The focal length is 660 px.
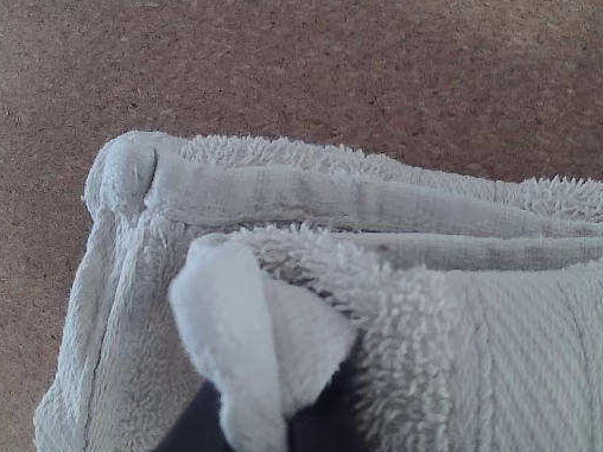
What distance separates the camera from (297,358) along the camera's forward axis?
87mm

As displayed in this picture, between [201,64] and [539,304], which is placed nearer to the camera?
[539,304]

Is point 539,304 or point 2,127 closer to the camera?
point 539,304

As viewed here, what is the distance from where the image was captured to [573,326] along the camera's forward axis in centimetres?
9.0

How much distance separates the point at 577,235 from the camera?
0.13 m

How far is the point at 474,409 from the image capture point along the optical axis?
0.294 ft

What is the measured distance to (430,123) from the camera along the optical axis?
0.14 m

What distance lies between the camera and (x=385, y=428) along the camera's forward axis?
8.9 centimetres

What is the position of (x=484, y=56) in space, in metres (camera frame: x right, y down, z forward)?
(0.041, -0.038, 0.135)

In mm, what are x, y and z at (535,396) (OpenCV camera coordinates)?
(35, 25, 89)

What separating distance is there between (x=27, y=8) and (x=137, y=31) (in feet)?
0.14

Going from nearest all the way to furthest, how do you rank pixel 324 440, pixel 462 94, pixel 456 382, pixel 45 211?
pixel 324 440, pixel 456 382, pixel 462 94, pixel 45 211

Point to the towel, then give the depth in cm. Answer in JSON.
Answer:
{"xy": [558, 376], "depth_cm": 8.9}

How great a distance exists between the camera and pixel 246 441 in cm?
8.0

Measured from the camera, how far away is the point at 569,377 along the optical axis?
8.8 centimetres

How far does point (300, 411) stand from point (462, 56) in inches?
3.62

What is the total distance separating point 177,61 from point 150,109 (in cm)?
1.4

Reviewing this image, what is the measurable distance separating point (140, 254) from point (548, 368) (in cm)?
7.1
